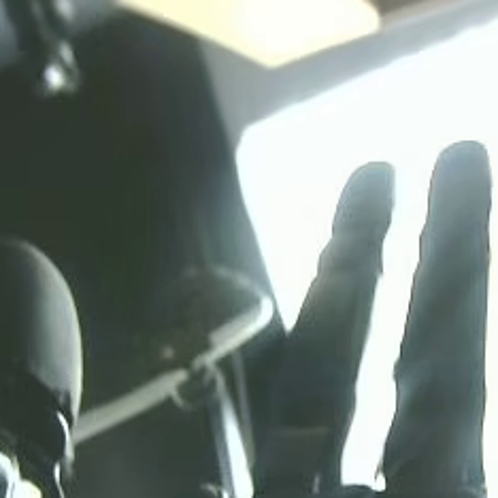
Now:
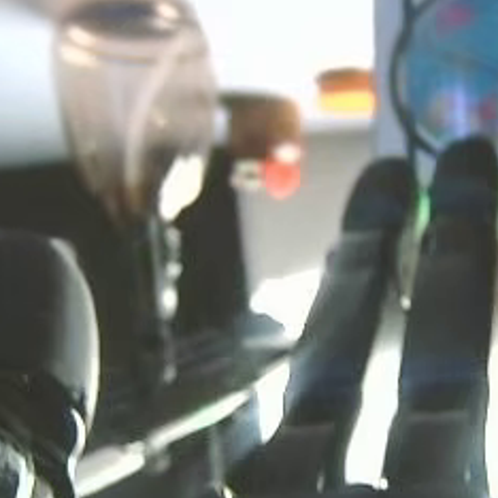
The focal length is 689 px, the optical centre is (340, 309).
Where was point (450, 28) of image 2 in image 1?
out of view
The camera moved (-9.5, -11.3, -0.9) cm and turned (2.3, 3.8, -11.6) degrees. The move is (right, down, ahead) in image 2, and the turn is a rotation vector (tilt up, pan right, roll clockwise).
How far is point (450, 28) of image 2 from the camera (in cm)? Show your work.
In image 1: out of view, so can't triangulate
Depth by eye: about 23.5 cm
